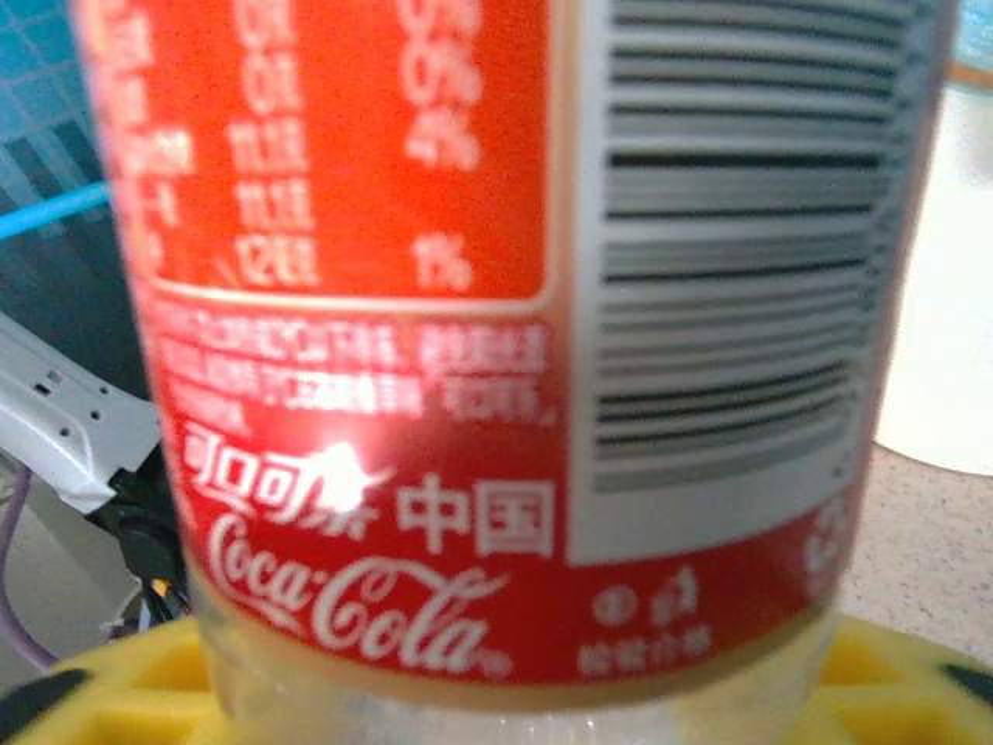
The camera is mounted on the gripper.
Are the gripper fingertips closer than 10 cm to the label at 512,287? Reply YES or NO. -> YES
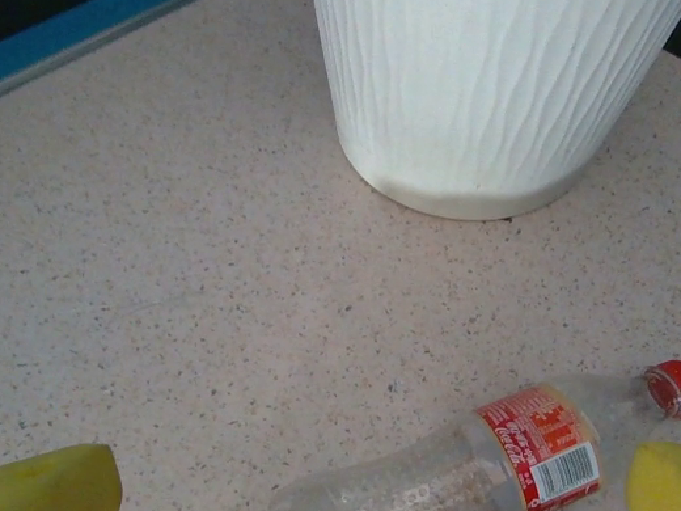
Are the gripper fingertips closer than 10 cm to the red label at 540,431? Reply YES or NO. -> NO
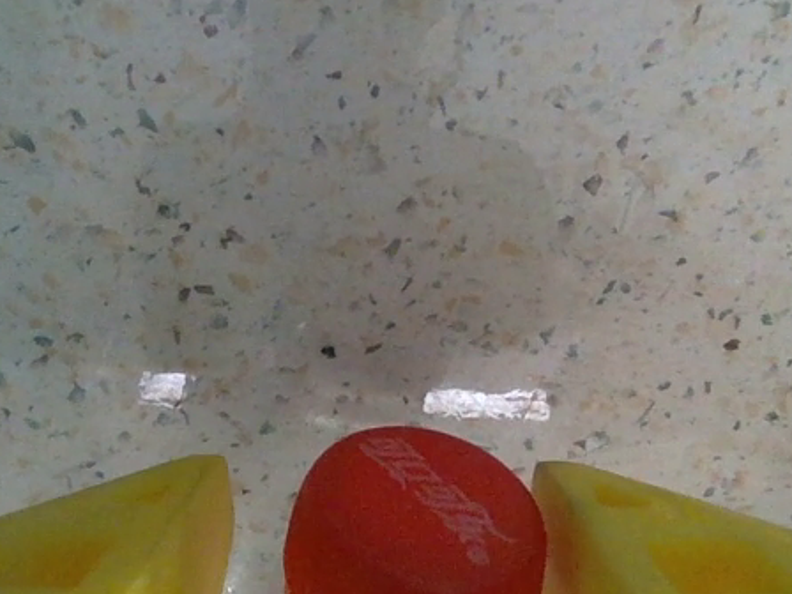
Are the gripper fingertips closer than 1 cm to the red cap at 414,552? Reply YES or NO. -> NO
